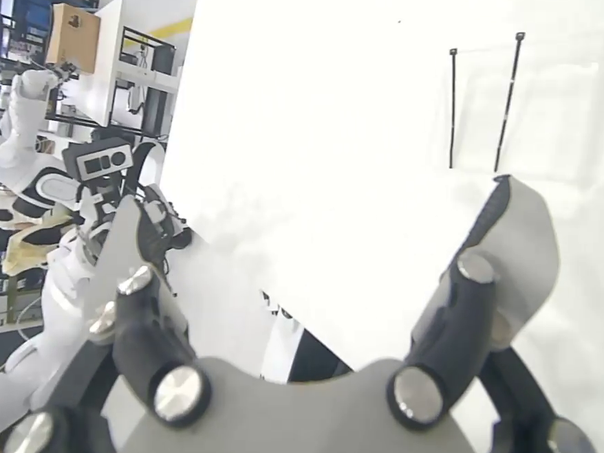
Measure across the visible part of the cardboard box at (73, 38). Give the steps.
Actual span ~ 23.2 cm
Edge pixels: (50, 35), (97, 41)
Span in pixels = sqrt((97 - 50)**2 + (41 - 35)**2) = 47 px
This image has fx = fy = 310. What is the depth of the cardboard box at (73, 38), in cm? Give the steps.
Distance from the camera = focal length * actual span / span in pixels = 310 * 23.2 / 47 = 153.0 cm
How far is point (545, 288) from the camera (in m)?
0.07
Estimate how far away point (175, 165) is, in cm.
69.3
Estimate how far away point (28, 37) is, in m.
3.02
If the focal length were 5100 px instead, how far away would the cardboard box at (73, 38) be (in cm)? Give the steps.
Distance from the camera = focal length * actual span / span in pixels = 5100 * 23.2 / 47 = 2517.4 cm
